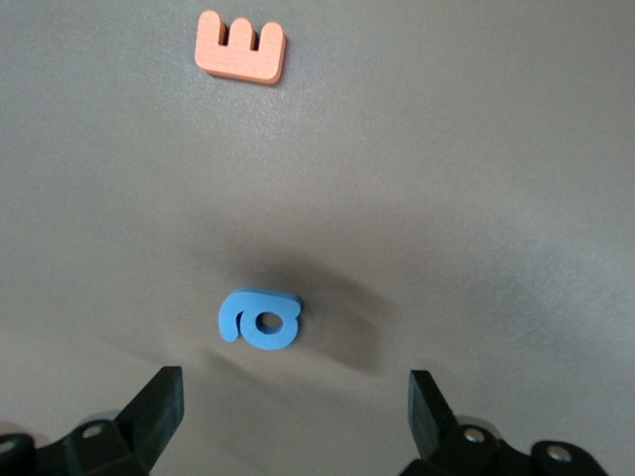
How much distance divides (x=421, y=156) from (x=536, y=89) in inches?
1.96

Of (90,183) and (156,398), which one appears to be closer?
(156,398)

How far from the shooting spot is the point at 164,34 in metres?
0.15

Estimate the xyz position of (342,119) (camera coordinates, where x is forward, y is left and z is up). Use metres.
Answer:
(0.151, -0.009, 0.048)

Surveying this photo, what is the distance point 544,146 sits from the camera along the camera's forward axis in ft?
0.49

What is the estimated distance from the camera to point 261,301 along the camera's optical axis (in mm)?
158

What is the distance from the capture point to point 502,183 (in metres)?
0.15

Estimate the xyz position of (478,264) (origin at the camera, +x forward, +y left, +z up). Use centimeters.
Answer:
(15.9, -6.6, -0.9)

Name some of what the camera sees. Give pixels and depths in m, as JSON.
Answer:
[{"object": "flat blue letter", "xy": [259, 318], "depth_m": 0.165}]

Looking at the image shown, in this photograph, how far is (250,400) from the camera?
0.17 m

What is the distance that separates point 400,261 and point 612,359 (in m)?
0.10

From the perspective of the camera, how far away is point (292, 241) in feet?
0.53

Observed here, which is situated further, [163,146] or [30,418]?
[30,418]

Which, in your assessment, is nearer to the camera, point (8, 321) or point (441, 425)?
point (441, 425)

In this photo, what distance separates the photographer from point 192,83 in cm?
15.1

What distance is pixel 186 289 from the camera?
16.6 cm

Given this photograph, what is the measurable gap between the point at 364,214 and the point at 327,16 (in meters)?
0.08
